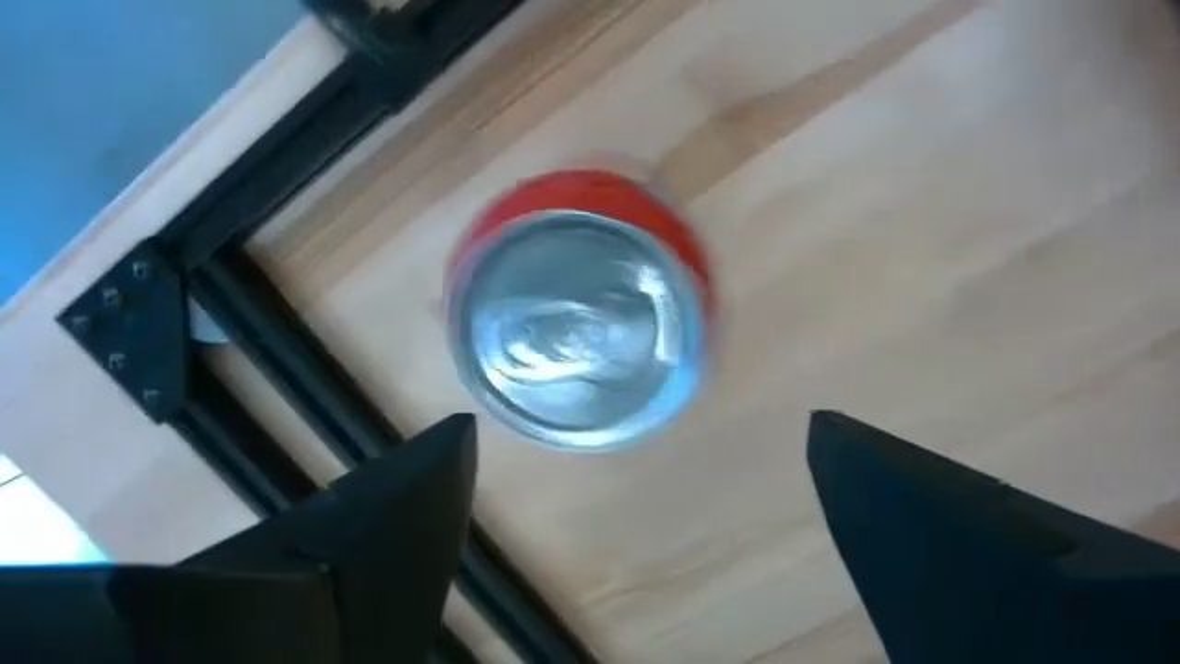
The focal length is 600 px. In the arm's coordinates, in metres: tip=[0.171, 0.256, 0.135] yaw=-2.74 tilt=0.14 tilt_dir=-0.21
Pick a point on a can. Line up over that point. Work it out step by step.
Can: at (579, 286)
Spot straight below the gripper: (652, 400)
Offset right in the image: about -0.015 m
Offset up in the image: about 0.025 m
Image right, in the arm's axes = (cos(yaw), sin(yaw)) = (cos(-2.74), sin(-2.74)) = (-0.920, -0.391)
Image up, in the arm's axes = (-sin(yaw), cos(yaw)) = (0.391, -0.920)
Move = offset right * image right + offset up * image up = -0.015 * (-0.920, -0.391) + 0.025 * (0.391, -0.920) = (0.024, -0.017) m
Goal = tip + move = (0.171, 0.256) + (0.024, -0.017) = (0.195, 0.239) m
Length of the move = sqrt(0.024^2 + (-0.017)^2) = 0.029 m
Lined up before moving (within 0.02 m)? 0.029 >= 0.02, so no
